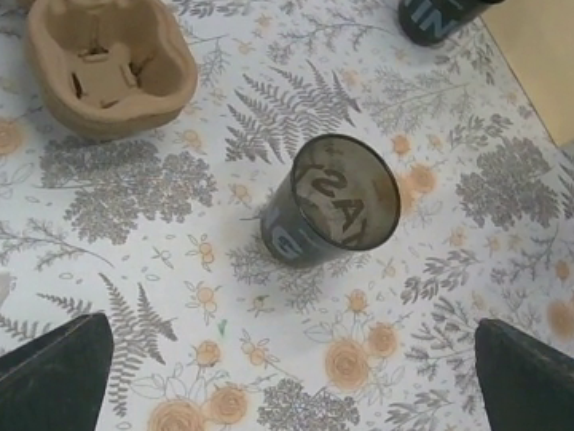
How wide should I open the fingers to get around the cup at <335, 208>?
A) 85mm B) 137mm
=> A) 85mm
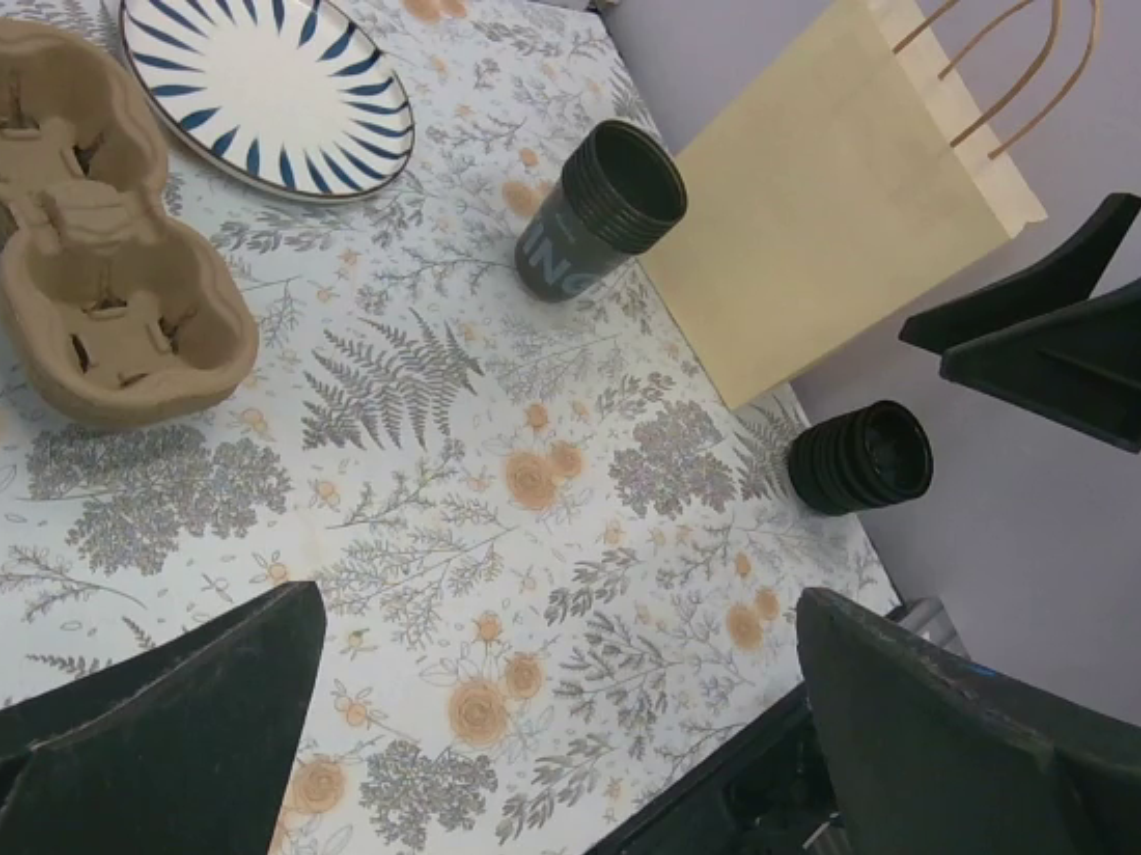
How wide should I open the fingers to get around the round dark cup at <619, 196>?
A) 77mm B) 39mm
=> A) 77mm
